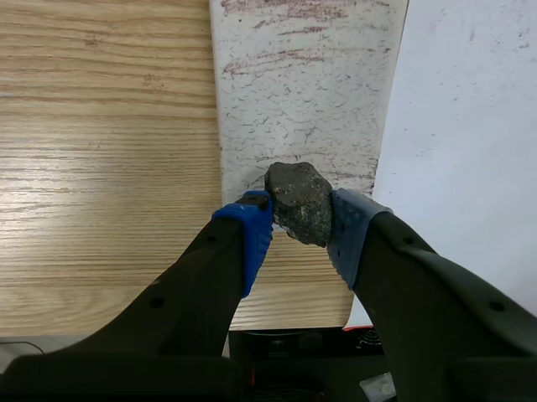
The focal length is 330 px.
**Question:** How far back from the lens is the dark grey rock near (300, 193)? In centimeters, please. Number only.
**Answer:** 12.1

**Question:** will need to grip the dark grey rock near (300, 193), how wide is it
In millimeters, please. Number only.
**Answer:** 22

